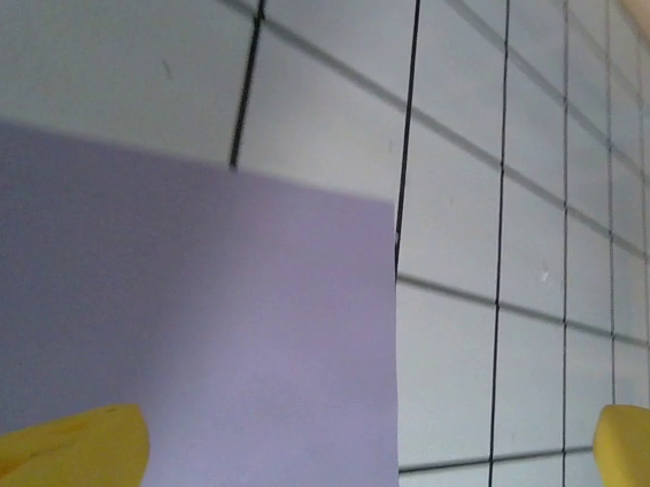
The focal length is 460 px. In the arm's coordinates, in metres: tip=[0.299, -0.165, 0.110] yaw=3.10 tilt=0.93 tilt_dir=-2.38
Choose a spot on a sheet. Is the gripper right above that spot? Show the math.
Sheet: at (203, 349)
Where the gripper would land: (181, 383)
Gap right in the image ≈ 0.007 m
Gap up in the image ≈ 0.012 m
Image right, in the arm's axes = (cos(yaw), sin(yaw)) = (cos(3.10), sin(3.10)) = (-0.999, 0.042)
Image up, in the arm's axes = (-sin(yaw), cos(yaw)) = (-0.042, -0.999)
Move = gap right × image right + gap up × image up = 0.007 × (-0.999, 0.042) + 0.012 × (-0.042, -0.999) = (-0.007, -0.012) m
Goal = tip + move = (0.299, -0.165) + (-0.007, -0.012) = (0.292, -0.177) m
Length of the move = √((-0.007)² + (-0.012)²) = 0.014 m
Lined up (within 0.02 m)? 0.014 < 0.02, so yes
